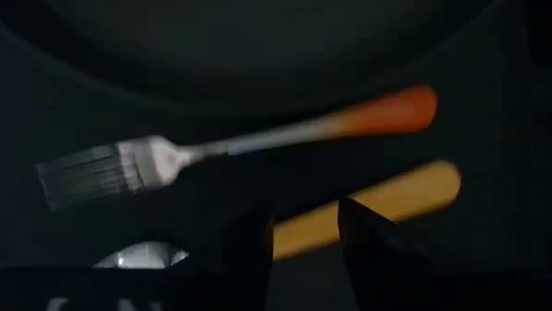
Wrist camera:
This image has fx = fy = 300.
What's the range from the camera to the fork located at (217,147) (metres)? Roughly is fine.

0.15 metres

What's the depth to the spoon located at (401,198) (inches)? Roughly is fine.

6 inches

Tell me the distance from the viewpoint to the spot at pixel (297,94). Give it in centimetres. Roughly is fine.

14 centimetres

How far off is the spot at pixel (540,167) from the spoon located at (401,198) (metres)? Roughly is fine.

0.09 metres

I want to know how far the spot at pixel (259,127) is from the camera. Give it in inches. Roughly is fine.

6 inches

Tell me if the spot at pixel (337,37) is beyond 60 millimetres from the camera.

yes

